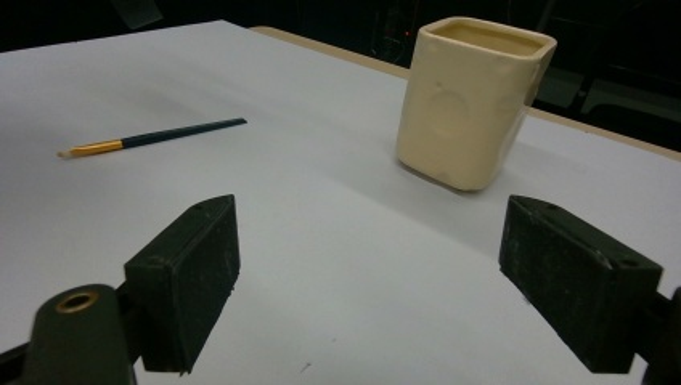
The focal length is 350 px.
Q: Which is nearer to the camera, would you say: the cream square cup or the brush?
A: the cream square cup
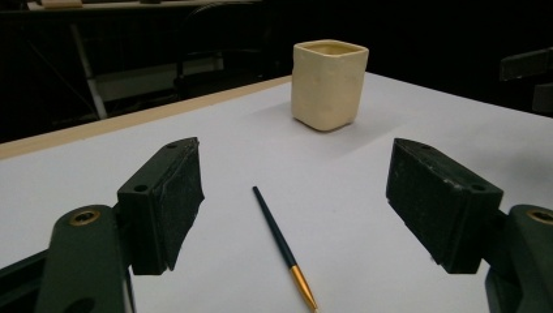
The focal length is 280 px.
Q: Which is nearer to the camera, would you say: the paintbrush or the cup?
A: the paintbrush
